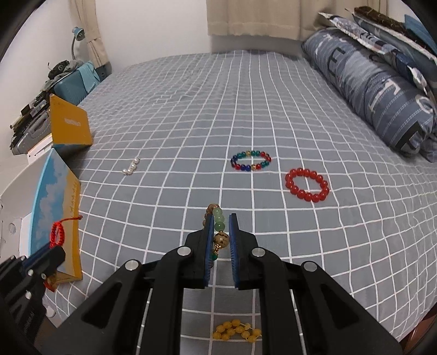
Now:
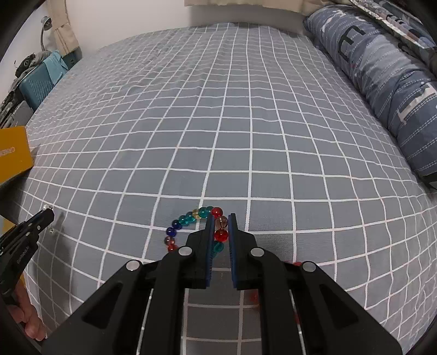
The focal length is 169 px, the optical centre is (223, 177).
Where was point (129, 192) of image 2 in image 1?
[208, 147]
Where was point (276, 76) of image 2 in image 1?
[283, 92]
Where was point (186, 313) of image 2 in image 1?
[252, 197]
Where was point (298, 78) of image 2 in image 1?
[299, 93]
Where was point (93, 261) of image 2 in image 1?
[184, 181]
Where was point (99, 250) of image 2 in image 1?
[190, 175]
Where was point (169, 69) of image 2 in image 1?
[206, 86]
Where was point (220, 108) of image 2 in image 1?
[251, 111]
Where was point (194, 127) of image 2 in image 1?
[238, 120]
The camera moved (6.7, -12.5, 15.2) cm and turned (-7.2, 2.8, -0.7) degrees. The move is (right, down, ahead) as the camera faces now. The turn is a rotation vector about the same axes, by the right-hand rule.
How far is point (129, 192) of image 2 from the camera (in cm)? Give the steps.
Match in image 1: (208, 147)
Lens distortion: too large to triangulate
Depth by eye ≈ 18.3 cm
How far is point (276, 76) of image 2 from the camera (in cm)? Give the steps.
Match in image 1: (283, 92)
Lens distortion: too large to triangulate
Depth by eye ≈ 36.3 cm
